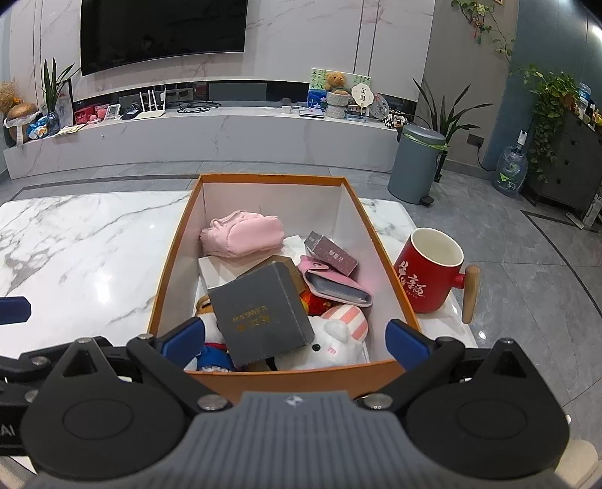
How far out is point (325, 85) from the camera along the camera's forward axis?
1542 mm

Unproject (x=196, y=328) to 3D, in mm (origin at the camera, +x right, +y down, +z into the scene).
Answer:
(-45, 34, 117)

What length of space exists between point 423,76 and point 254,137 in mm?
1231

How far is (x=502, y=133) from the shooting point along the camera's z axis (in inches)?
67.96

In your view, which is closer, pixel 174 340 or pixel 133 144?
pixel 174 340

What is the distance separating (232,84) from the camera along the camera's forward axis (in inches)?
61.83

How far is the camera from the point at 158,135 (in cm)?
148.4

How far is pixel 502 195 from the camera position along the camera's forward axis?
5.943ft

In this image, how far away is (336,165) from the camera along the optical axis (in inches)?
66.75

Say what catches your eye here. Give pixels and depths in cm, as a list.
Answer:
- orange box (171, 263): 24.7 cm
- grey box (259, 312): 22.4 cm

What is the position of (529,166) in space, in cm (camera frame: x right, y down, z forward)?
(199.0, -73.6, 172.3)

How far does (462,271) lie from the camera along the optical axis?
1052 mm

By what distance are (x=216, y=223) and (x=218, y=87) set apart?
65.28 inches

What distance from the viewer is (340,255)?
33.4cm

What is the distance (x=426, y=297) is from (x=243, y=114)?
1523 mm

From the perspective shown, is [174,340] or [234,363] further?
[234,363]

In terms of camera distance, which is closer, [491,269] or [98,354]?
[98,354]

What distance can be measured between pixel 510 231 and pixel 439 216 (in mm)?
556
